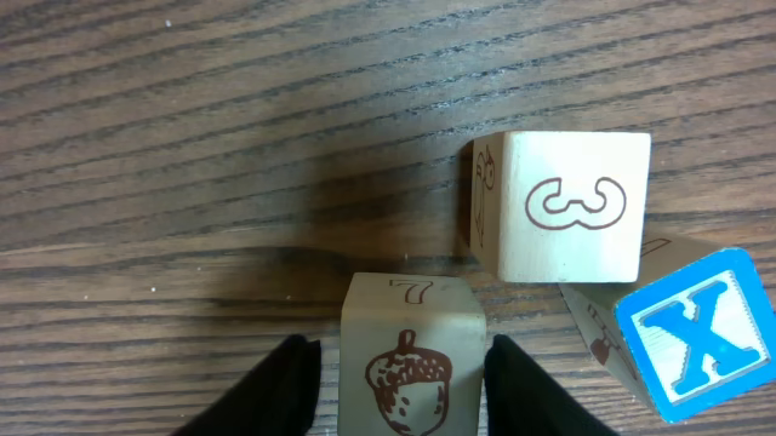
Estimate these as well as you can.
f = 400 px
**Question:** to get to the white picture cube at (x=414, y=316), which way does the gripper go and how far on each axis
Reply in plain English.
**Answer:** You'd move 0.6cm right, 1.6cm up and 0.4cm back.

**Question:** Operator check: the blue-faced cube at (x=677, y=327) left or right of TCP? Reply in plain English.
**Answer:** The blue-faced cube at (x=677, y=327)? right.

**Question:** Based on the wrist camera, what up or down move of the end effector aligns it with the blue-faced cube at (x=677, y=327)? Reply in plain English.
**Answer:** Nudge it 1.6cm up.

